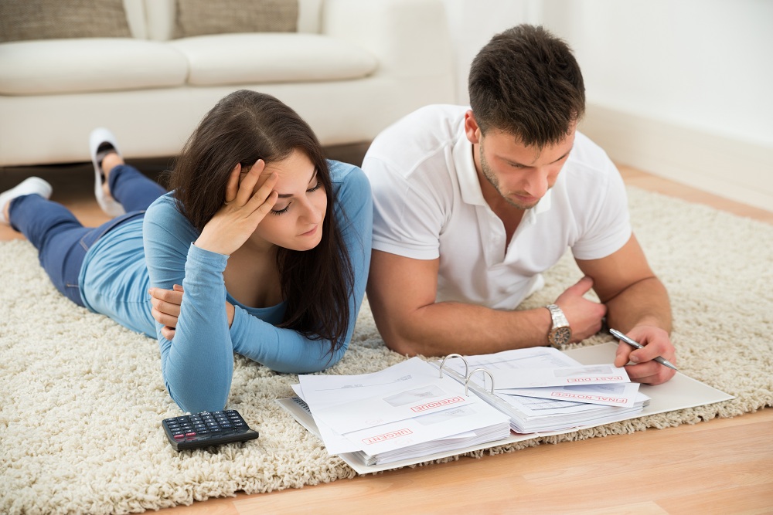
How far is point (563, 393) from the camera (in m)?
3.349
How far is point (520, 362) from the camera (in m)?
3.499
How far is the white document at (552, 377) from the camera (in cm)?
340.2
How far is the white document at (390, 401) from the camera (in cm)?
328.1
